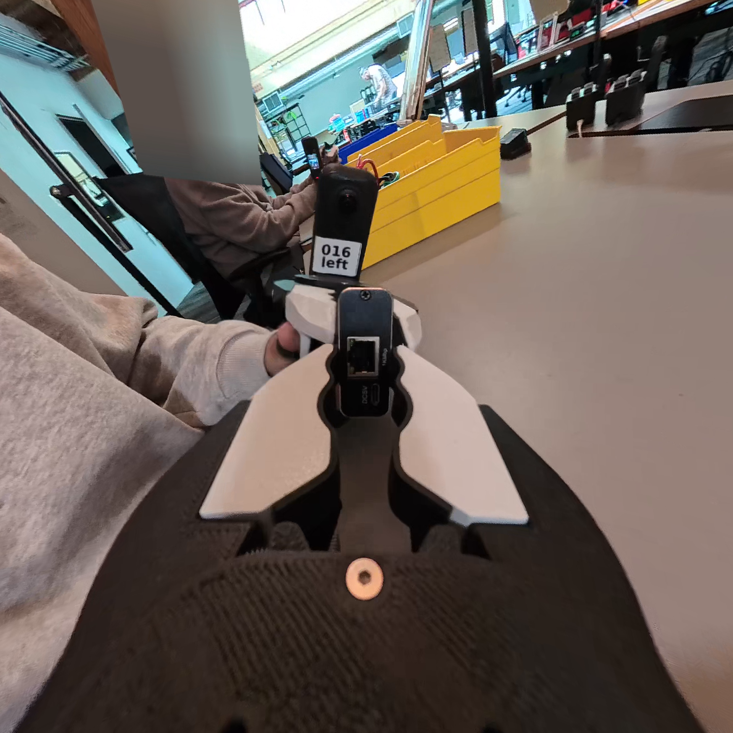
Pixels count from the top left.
What's the distance from my viewpoint to the point at x=279, y=505 in centimetres?
6.5 cm
Of the point at x=120, y=268 and the point at x=7, y=181, which lies nearer to the camera?
the point at x=7, y=181
Which lies at the greater depth: the point at x=117, y=338 or the point at x=254, y=215?
the point at x=254, y=215
From this vantage point, how far off is the point at x=528, y=516 in centimetres?
6.5 cm
